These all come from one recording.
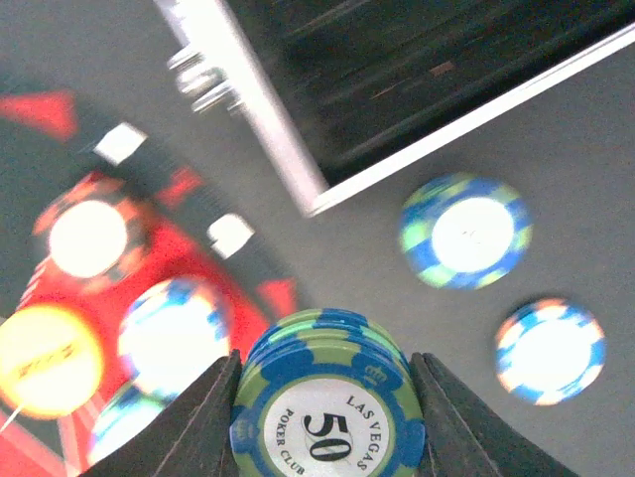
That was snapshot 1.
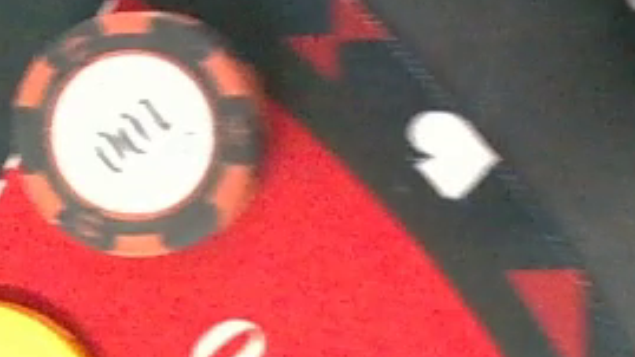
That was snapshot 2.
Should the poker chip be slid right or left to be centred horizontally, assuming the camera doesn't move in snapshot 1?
Left
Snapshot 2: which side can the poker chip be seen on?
Left
